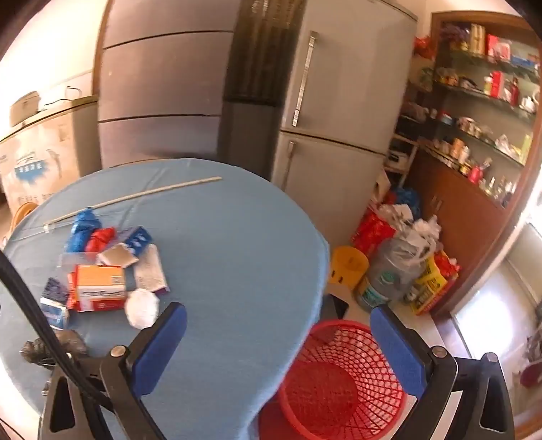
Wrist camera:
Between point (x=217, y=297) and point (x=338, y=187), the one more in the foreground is point (x=217, y=297).
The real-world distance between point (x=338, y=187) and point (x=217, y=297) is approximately 81.6 cm.
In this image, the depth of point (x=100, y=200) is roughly 46.9 cm.
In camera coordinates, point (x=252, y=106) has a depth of 132.7 cm.
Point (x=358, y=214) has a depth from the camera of 107.5 cm.
